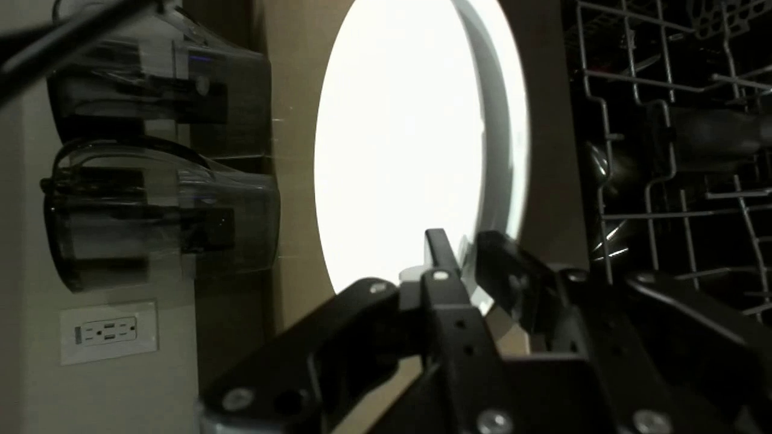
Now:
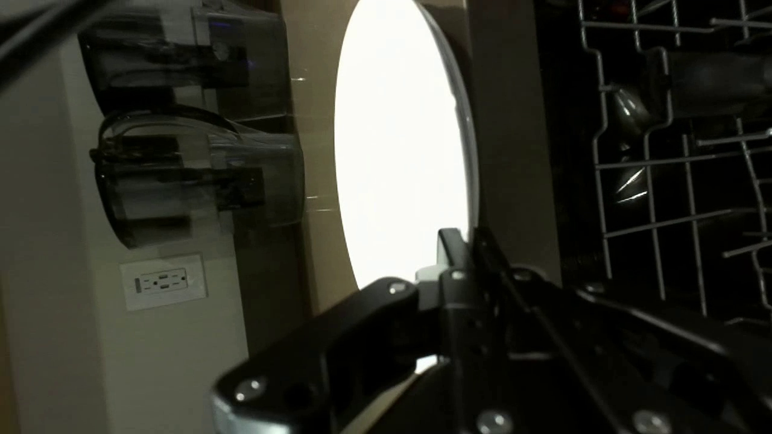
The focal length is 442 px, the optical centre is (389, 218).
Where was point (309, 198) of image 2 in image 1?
[282, 243]
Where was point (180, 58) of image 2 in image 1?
[155, 90]
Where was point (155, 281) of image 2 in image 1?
[100, 330]
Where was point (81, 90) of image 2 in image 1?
[40, 117]
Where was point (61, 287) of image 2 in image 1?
out of view
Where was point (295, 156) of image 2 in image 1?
[271, 198]
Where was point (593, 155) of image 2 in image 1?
[599, 205]
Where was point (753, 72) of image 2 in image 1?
[749, 130]
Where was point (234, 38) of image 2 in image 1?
[215, 74]
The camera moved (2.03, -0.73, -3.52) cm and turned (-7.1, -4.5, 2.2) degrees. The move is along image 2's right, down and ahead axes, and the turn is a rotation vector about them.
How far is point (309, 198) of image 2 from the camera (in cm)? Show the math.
In image 1: (282, 243)
Lens distortion: small
Without the rotation = (282, 243) rotated by (7.1, 4.5, -2.2) degrees = (318, 192)
Shift in x = 318 - 309 = 9 px, too small to triangulate
Depth ≈ 64.2 cm
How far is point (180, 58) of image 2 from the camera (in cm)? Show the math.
In image 1: (155, 90)
Lens distortion: small
Without the rotation = (155, 90) rotated by (7.1, 4.5, -2.2) degrees = (183, 43)
Shift in y = 43 - 58 = -15 px
Pixels from centre = 43 - 218 = -175 px
Depth = (focal length · move down - pixels from centre · move ahead) / shift = (442 · (-0.73) - (-175) · (-3.52)) / (-15) = (-322.66 - 616) / (-15) = -938.66 / (-15) = 62.6 cm
